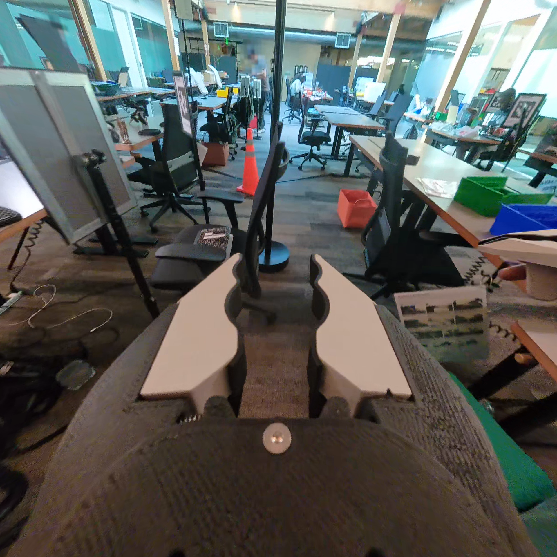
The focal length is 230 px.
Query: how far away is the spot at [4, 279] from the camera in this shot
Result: 63.6 in
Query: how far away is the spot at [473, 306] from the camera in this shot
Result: 33.2 in
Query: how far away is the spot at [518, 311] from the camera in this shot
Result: 67.4 in
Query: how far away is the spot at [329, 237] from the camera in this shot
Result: 92.5 in
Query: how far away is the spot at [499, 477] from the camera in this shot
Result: 1.9 in
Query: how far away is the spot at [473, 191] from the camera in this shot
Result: 40.3 in
